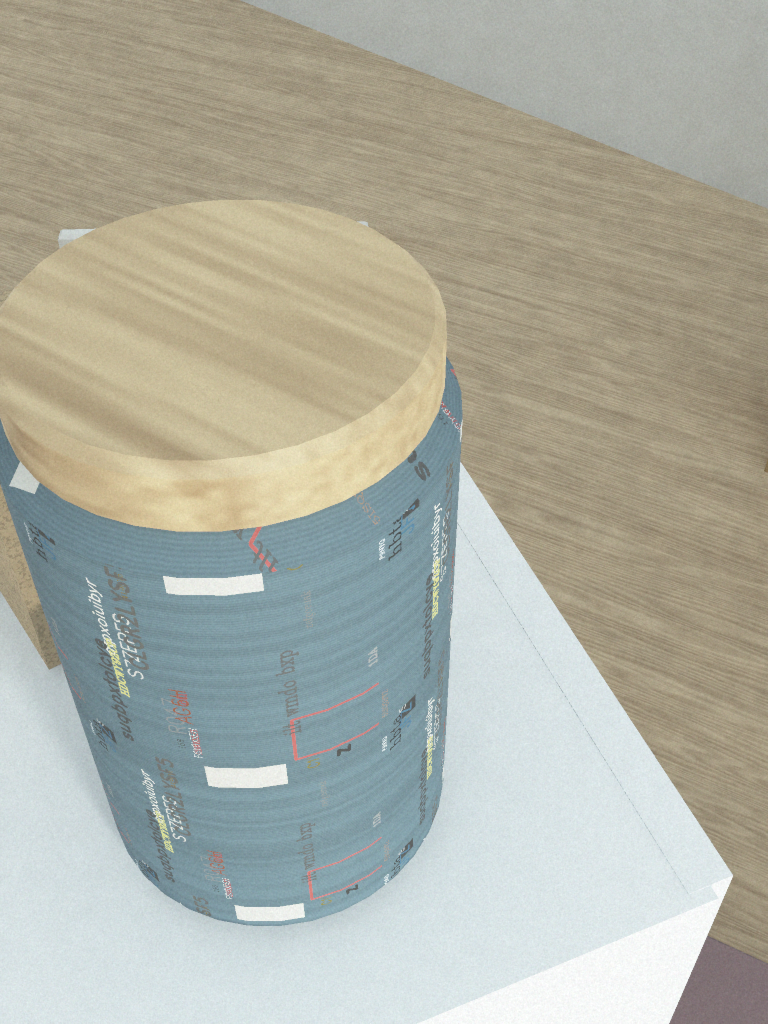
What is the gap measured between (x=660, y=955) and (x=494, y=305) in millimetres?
2679

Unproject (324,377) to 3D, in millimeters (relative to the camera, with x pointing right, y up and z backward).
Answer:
(-9, 21, -182)

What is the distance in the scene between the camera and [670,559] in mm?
2277

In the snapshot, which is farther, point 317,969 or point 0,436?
point 317,969

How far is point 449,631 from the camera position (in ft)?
0.799

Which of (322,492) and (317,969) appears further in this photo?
(317,969)

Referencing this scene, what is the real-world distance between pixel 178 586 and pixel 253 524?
1.6 cm

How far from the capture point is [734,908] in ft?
5.804

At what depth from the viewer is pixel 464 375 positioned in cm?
268.9

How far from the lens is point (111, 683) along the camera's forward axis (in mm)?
209

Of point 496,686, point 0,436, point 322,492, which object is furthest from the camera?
point 496,686

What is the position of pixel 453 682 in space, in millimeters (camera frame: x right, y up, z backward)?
(19, -47, -321)

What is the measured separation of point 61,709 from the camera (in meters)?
0.316

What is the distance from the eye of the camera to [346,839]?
0.247 m

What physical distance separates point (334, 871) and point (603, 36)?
11.127 ft

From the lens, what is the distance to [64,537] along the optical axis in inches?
7.27

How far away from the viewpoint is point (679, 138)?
327.1cm

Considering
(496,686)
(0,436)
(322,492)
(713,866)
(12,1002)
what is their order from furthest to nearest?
(496,686), (713,866), (12,1002), (0,436), (322,492)

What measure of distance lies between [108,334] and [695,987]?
28.47 inches

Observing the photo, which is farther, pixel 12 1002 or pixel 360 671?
pixel 12 1002

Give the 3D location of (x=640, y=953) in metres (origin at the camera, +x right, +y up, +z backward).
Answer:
(0.063, -0.108, -0.281)

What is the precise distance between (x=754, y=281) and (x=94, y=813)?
2.922 metres

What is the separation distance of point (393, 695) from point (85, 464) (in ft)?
0.263
